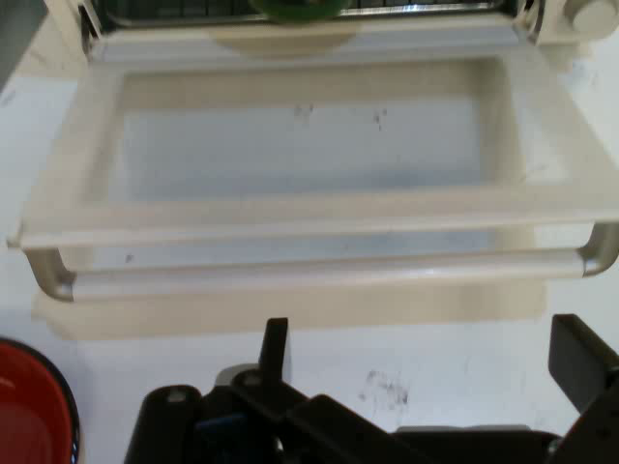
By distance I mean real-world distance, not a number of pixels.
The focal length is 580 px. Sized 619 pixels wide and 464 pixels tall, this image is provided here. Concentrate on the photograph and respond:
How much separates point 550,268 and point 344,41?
300 millimetres

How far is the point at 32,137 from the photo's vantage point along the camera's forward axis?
544mm

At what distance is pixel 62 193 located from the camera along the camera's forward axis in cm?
38.1

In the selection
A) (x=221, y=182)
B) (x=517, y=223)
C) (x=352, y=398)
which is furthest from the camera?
(x=221, y=182)

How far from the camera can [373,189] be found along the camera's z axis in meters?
0.510

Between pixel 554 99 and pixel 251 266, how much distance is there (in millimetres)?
276

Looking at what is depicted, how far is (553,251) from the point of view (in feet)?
1.240

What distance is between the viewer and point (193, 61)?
1.797 feet

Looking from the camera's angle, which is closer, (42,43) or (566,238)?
(566,238)

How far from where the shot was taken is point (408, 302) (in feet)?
1.524

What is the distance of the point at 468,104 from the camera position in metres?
0.547

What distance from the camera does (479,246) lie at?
1.588 ft

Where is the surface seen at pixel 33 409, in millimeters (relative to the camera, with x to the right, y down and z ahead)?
(-202, 130, 431)

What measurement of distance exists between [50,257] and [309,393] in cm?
20.3

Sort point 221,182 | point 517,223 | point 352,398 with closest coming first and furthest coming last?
point 517,223, point 352,398, point 221,182

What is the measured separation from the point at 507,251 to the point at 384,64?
0.863 feet

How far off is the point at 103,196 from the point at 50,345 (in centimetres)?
13.3

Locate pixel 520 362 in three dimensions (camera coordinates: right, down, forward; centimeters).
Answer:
(15.8, 9.8, 44.3)

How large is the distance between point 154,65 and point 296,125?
14.1 centimetres

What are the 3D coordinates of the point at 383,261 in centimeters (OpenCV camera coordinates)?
(4.7, 1.9, 37.6)

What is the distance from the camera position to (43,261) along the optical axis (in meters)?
0.363

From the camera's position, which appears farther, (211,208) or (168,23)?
(168,23)

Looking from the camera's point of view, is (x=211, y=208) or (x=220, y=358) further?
(x=220, y=358)
